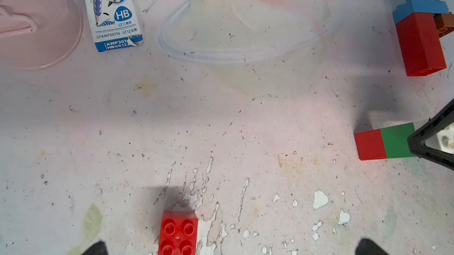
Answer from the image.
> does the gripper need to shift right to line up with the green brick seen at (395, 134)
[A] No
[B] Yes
B
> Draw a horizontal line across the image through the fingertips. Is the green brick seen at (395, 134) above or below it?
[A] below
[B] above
B
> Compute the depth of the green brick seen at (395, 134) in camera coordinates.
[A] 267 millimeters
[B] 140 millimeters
A
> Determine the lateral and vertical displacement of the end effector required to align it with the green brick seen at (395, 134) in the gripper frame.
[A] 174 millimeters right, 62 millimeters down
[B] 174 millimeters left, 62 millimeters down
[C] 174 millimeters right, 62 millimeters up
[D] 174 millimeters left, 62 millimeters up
A
